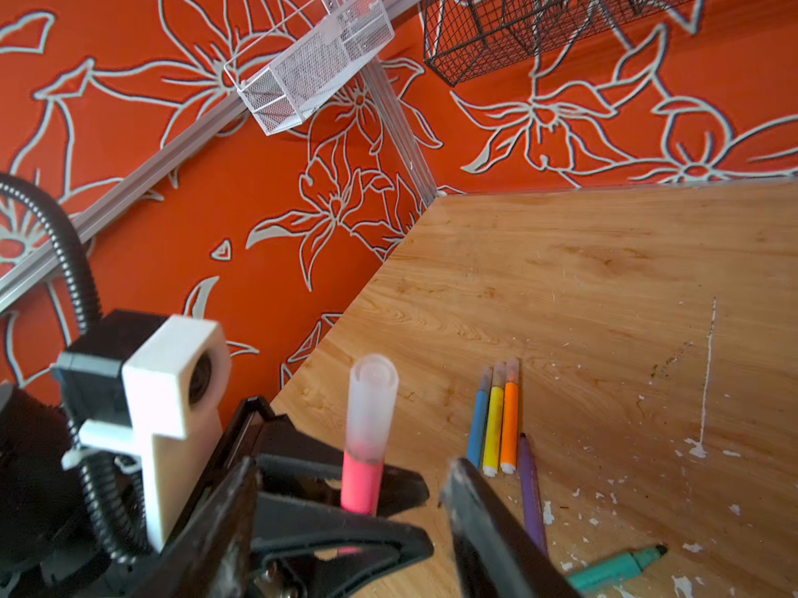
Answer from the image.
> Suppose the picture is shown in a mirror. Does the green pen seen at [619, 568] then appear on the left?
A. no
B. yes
B
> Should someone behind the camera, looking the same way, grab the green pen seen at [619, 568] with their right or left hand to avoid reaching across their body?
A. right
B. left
A
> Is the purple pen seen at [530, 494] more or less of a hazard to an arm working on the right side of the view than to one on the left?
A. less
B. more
B
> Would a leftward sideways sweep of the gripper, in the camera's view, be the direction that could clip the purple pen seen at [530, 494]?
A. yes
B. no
B
